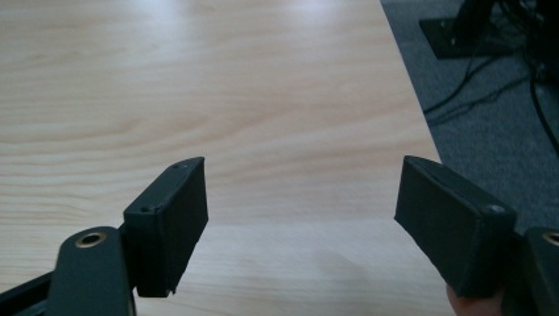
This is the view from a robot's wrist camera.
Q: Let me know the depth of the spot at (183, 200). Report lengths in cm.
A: 8.2
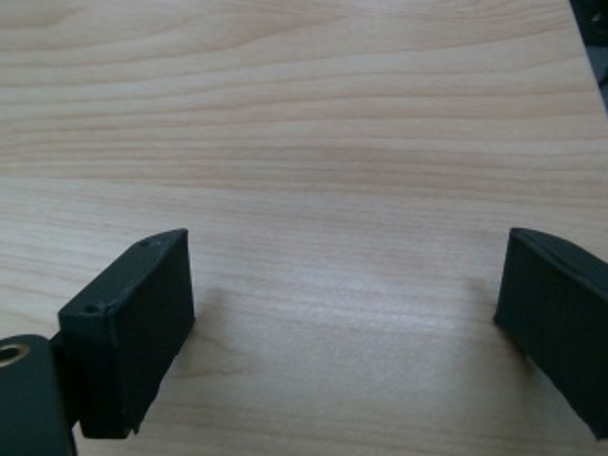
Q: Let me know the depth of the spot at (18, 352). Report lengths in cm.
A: 6.2
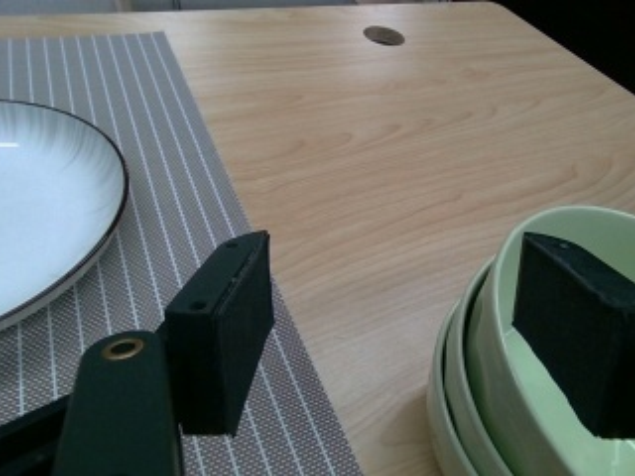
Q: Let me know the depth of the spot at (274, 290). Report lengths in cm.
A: 25.4
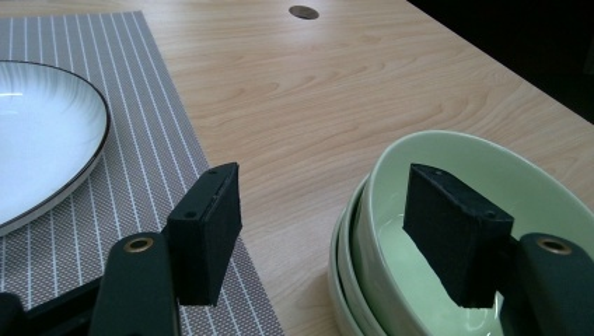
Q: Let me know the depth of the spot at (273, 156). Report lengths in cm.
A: 28.1
